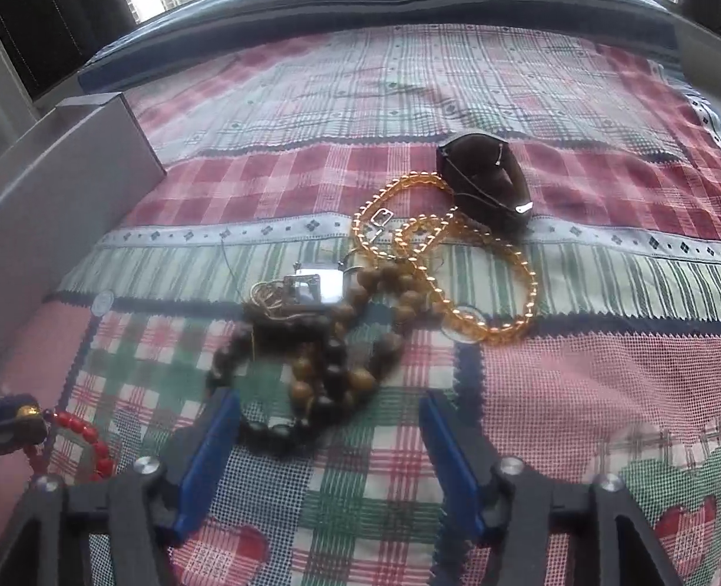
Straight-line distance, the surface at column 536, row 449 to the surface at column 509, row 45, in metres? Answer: approximately 0.501 m
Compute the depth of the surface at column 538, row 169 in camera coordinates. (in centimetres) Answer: approximately 22.5 cm
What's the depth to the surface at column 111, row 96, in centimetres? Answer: approximately 22.4 cm
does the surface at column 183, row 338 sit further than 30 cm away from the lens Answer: no
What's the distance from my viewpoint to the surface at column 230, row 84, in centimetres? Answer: approximately 42.1 cm
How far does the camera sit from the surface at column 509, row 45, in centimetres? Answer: approximately 38.6 cm
